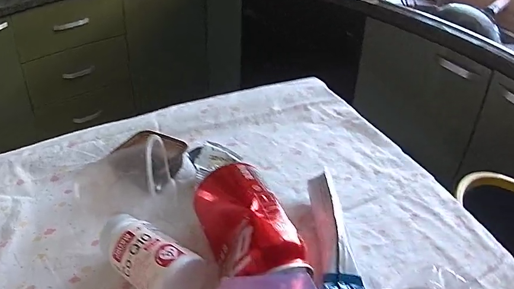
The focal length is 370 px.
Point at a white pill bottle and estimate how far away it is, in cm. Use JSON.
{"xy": [167, 272], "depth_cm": 23.8}
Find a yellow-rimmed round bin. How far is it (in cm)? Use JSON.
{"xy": [513, 213], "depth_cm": 45.5}
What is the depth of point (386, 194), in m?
0.361
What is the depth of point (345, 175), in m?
0.386
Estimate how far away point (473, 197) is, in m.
0.463
